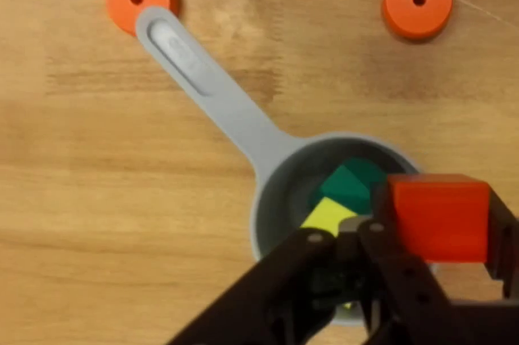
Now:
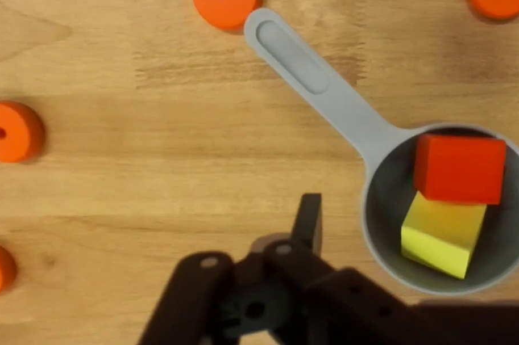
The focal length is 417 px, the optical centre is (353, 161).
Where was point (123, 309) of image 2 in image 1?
[13, 335]
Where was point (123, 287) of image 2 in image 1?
[16, 310]
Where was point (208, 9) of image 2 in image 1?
[121, 16]
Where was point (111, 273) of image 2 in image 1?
[3, 293]
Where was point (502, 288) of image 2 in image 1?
hidden
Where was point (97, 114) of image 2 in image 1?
[2, 120]
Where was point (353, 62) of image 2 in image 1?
[270, 76]
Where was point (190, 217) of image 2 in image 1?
[94, 234]
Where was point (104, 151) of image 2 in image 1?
[7, 159]
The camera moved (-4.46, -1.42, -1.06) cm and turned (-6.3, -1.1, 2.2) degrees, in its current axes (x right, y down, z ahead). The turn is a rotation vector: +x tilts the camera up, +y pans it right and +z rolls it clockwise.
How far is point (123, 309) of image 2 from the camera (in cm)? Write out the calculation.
In image 1: (13, 335)
Lens distortion: small
With the camera's turn undone = (13, 335) rotated by (6.3, 1.1, -2.2) degrees = (45, 293)
Disparity in x = 45 - 123 = -78 px
Pixels from centre = 45 - 353 = -308 px
Depth = (focal length * move right - pixels from centre * move ahead) / disparity = (417 * (-4.46) - (-308) * (-1.06)) / (-78) = (-1859.82 - 326.48) / (-78) = -2186.3 / (-78) = 28.0 cm
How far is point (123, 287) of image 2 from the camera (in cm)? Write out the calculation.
In image 1: (16, 310)
Lens distortion: small
With the camera's turn undone = (16, 310) rotated by (6.3, 1.1, -2.2) degrees = (45, 270)
Disparity in x = 45 - 123 = -78 px
Pixels from centre = 45 - 353 = -308 px
Depth = (focal length * move right - pixels from centre * move ahead) / disparity = (417 * (-4.46) - (-308) * (-1.06)) / (-78) = (-1859.82 - 326.48) / (-78) = -2186.3 / (-78) = 28.0 cm
